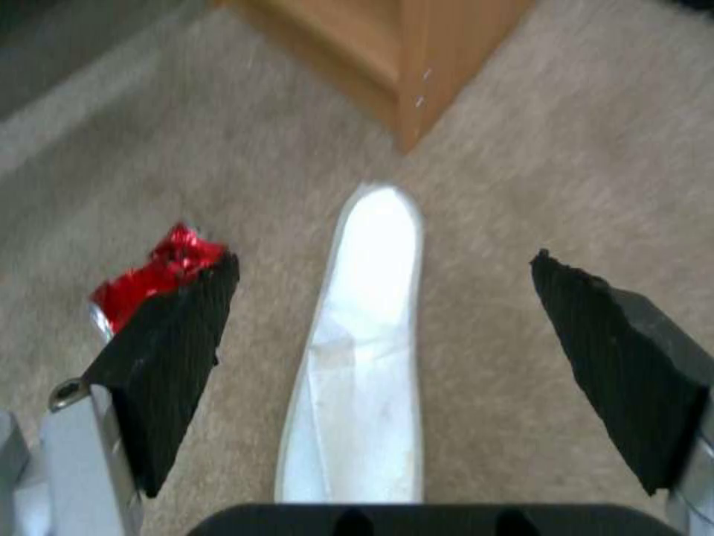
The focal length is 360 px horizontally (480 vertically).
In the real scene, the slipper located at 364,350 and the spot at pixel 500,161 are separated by 231 millimetres, point to point.
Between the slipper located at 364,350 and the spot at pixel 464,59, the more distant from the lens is the spot at pixel 464,59.
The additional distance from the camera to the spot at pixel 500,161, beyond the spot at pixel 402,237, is 66 millimetres.
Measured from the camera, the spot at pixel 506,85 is 443 millimetres away.
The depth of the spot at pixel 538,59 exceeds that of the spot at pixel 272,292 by 110 millimetres.
